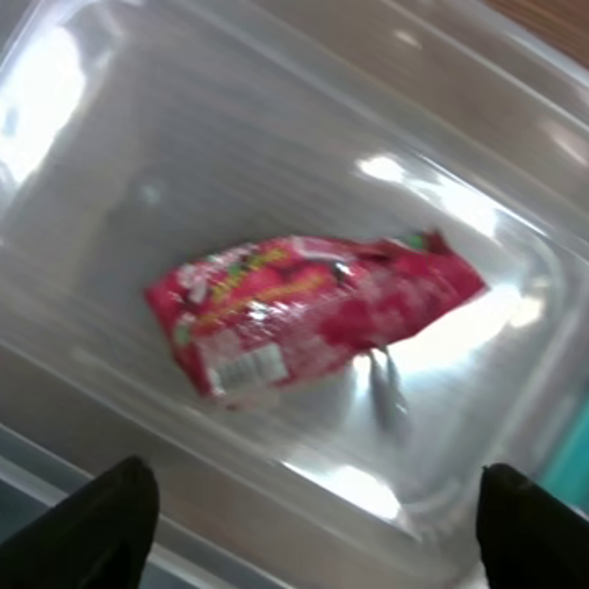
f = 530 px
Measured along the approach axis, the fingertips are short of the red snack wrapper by 13.1 centimeters.
